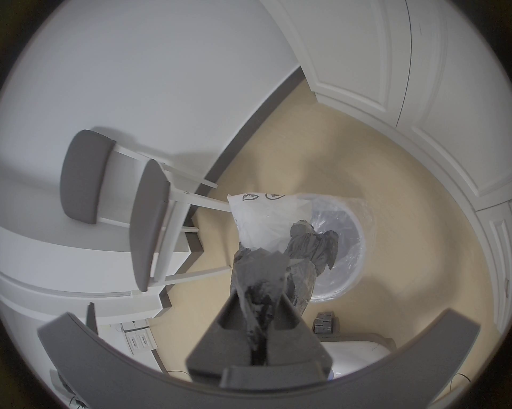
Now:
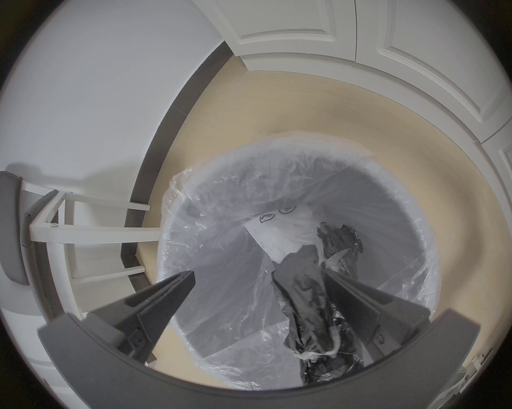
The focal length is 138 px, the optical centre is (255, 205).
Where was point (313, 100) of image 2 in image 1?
[359, 147]
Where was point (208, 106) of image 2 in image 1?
[281, 123]
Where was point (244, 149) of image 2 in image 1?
[316, 196]
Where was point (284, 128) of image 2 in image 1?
[334, 163]
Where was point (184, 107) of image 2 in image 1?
[260, 117]
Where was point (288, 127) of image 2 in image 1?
[336, 163]
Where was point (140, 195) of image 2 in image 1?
[212, 175]
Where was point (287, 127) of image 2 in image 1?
[335, 163]
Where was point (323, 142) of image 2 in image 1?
[339, 202]
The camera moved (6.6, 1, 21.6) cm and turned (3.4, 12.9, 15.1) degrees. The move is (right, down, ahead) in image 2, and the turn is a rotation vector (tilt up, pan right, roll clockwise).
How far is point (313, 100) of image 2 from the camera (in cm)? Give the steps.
Match in image 1: (359, 147)
Lens distortion: too large to triangulate
Depth by eye ≈ 31.3 cm
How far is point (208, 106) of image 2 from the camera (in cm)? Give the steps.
Match in image 1: (281, 123)
Lens distortion: too large to triangulate
Depth by eye ≈ 48.2 cm
